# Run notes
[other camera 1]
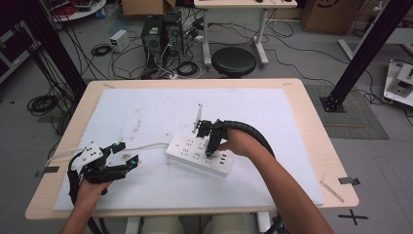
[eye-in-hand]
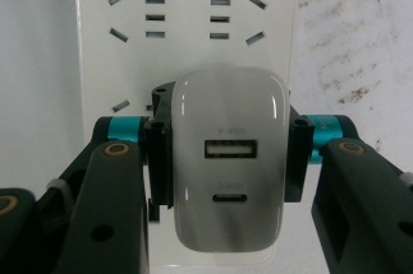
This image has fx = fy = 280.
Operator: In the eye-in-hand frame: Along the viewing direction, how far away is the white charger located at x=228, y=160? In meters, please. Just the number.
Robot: 0.085
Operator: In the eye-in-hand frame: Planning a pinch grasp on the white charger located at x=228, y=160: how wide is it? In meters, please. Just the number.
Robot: 0.034
